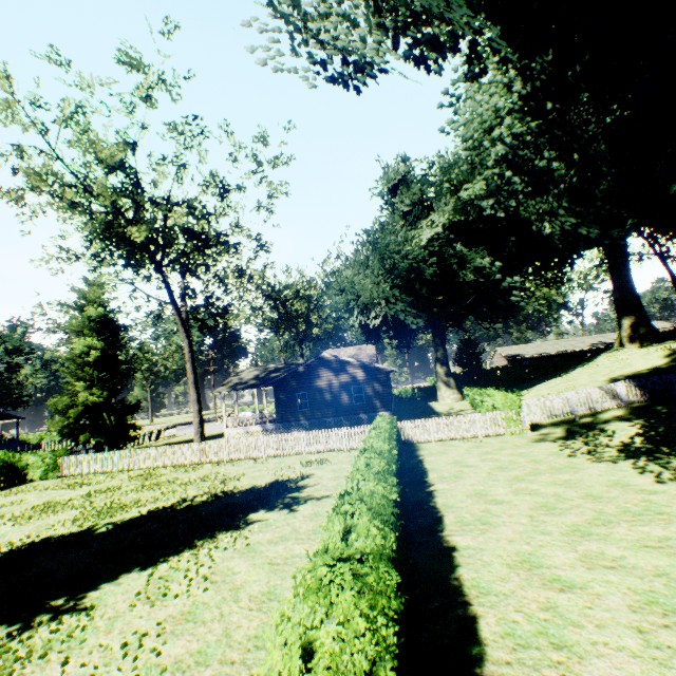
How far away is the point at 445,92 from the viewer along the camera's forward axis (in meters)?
14.6

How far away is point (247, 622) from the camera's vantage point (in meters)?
6.04

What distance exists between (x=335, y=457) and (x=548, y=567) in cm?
1275

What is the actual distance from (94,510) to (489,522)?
1530 centimetres

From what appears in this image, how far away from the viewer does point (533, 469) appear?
40.6 feet

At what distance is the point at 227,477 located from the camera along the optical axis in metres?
16.8

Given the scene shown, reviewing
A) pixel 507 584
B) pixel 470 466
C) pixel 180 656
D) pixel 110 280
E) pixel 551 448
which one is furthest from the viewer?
pixel 110 280

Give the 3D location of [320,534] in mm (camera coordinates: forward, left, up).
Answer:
(9188, 474, -5355)

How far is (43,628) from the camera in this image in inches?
260

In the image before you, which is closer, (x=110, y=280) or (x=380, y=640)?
(x=380, y=640)

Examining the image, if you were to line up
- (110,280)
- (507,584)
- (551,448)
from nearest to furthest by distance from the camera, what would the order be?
(507,584) → (551,448) → (110,280)

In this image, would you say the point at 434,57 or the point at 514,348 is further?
the point at 514,348

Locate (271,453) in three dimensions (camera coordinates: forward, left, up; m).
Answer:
(20.36, 3.98, -6.97)

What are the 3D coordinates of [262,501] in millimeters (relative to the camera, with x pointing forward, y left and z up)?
(12516, 2796, -6043)

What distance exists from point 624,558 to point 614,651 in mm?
2681

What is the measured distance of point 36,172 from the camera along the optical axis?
17859 millimetres

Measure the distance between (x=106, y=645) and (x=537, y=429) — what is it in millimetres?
19835

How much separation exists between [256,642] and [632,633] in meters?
5.62

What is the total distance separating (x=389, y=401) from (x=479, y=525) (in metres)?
20.2

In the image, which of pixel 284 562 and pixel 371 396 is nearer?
pixel 284 562

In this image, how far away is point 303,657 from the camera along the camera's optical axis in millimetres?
3016

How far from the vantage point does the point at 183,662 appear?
530cm

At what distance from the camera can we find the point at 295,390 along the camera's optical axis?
99.0ft
